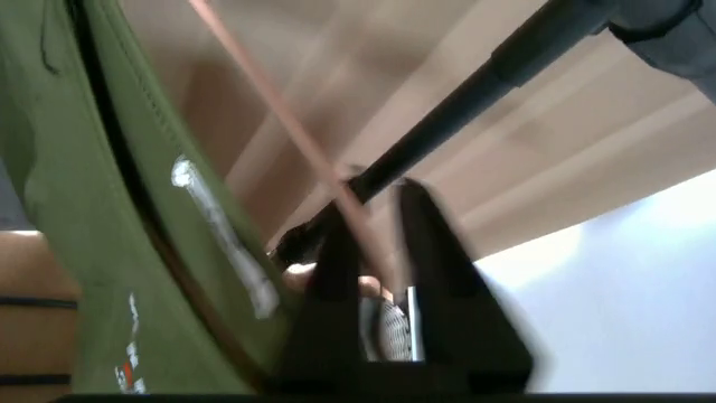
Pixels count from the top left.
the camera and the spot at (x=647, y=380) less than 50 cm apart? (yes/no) no
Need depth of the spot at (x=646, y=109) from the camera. Maybe 54.7 cm.
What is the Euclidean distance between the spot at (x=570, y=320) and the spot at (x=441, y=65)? Best guess: 68.4 cm.
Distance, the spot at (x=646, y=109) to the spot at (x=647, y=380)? My estimate is 53.4 cm.
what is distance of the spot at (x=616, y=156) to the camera Depth: 64.8 cm.
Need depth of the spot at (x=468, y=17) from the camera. Approximately 42.0 cm.
